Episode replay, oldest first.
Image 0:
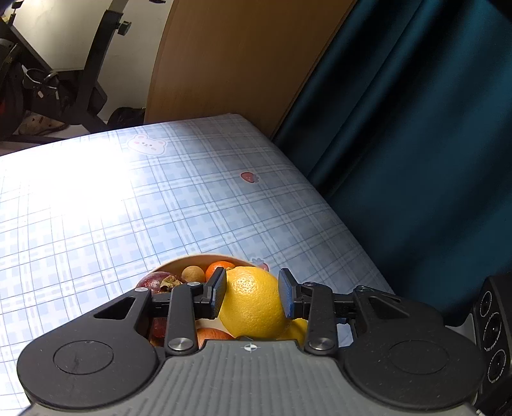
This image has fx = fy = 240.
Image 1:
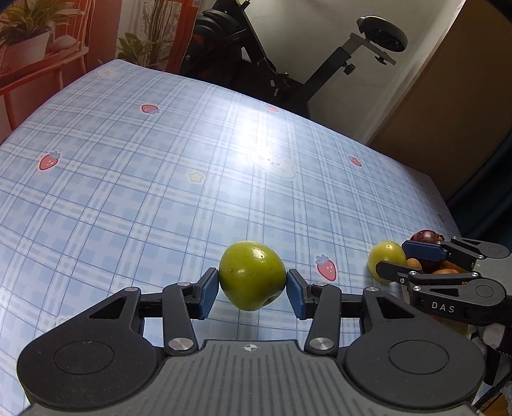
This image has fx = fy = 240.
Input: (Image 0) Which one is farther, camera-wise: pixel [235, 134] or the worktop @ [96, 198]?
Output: Pixel [235, 134]
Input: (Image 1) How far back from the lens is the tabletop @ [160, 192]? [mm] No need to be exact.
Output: Around 222 mm
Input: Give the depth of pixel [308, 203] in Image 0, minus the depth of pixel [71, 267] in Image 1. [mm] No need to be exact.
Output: 247 mm
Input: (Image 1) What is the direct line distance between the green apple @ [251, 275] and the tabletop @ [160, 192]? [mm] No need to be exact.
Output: Around 137 mm
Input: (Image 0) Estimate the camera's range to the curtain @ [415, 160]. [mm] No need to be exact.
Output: Around 333 mm
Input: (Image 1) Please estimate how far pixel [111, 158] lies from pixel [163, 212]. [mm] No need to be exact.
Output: Around 95 mm
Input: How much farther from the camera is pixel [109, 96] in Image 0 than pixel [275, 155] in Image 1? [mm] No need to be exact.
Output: 619 mm
